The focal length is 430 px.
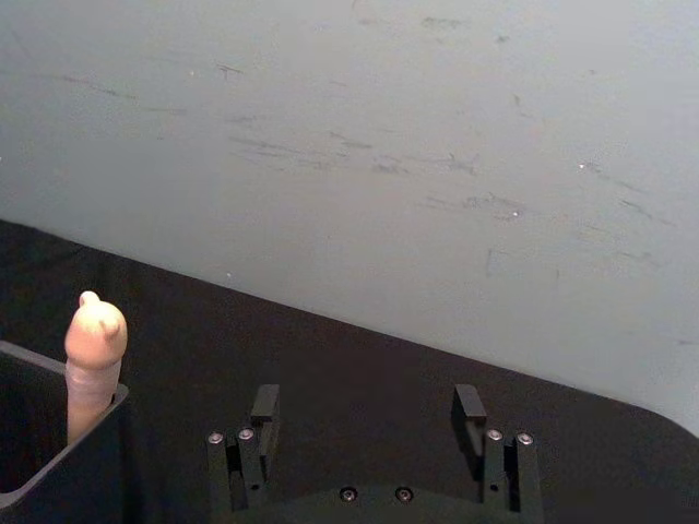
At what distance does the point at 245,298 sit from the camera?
44.8 cm

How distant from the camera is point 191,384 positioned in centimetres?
33.2

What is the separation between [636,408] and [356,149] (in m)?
0.36

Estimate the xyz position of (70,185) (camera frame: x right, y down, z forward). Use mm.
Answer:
(-304, -85, 468)

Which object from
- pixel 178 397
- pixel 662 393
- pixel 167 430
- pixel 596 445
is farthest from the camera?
pixel 662 393

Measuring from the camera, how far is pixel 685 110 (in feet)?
1.03

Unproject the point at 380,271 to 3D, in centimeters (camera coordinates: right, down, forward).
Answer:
(3.3, 0.9, 42.3)

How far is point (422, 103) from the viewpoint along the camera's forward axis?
13.88 inches

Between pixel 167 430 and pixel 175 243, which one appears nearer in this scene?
pixel 167 430

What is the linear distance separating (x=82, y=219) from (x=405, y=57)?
0.39m

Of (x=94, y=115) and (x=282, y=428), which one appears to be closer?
(x=282, y=428)

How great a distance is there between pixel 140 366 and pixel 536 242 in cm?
34.8

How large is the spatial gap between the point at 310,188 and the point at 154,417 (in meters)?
0.23

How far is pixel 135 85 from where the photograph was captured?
0.41 m

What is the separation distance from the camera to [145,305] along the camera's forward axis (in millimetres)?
409

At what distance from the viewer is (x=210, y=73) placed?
38.4 cm

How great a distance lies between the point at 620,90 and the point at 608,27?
45mm

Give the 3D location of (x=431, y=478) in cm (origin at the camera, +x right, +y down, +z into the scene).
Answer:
(6.0, 15.2, 30.1)

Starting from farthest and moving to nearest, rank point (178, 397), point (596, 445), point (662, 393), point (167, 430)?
point (662, 393)
point (596, 445)
point (178, 397)
point (167, 430)

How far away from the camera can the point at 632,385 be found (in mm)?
415

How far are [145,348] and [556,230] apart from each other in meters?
0.36

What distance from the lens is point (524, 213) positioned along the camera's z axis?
37.0 cm

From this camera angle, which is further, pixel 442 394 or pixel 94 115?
pixel 94 115
